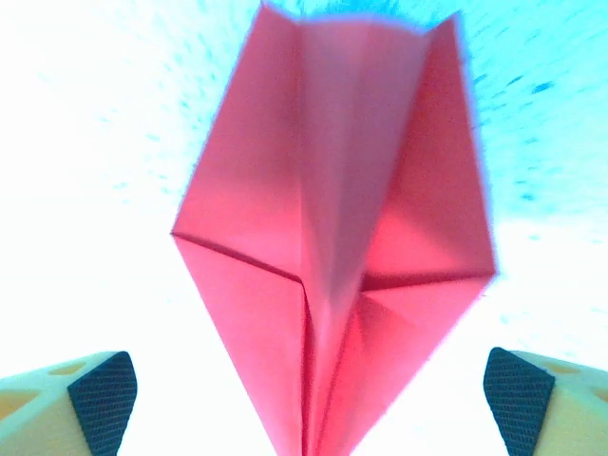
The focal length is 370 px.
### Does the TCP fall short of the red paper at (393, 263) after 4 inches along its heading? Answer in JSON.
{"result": false}

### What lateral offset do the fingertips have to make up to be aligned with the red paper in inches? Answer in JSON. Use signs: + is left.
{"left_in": -1.1}

